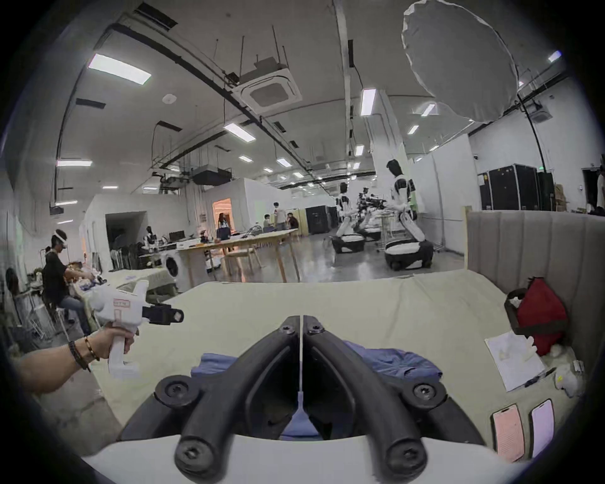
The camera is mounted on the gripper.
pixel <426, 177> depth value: 9.0 ft
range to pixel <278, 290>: 3.5 ft
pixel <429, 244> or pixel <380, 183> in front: pixel <429, 244>
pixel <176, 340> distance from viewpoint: 1.8 ft
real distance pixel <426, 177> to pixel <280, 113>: 17.8 ft
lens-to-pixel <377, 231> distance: 14.8 ft
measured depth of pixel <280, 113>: 17.8 ft
